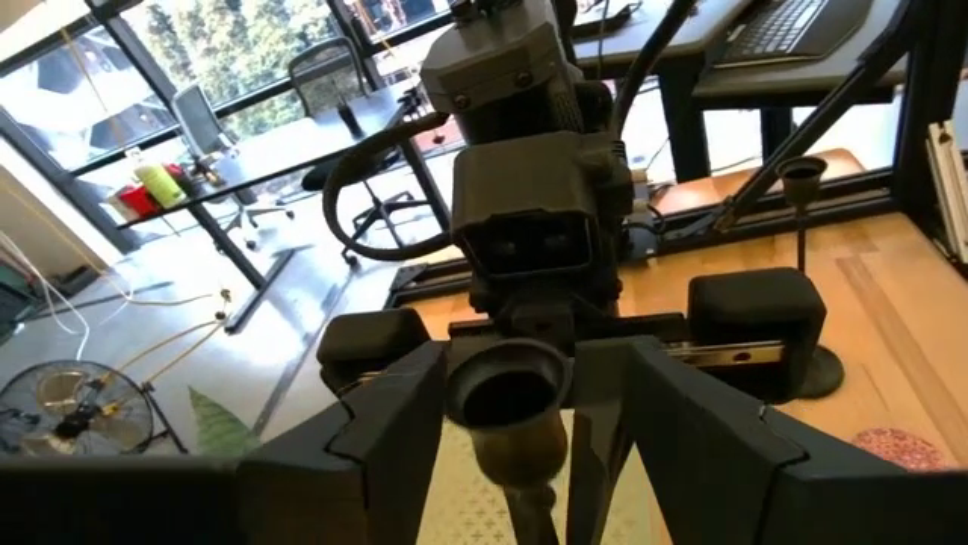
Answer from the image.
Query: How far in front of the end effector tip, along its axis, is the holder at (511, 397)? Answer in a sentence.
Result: The remaining forward travel before the fingers are even with the holder at (511, 397) is 0.8 centimeters.
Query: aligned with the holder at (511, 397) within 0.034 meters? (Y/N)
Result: Y
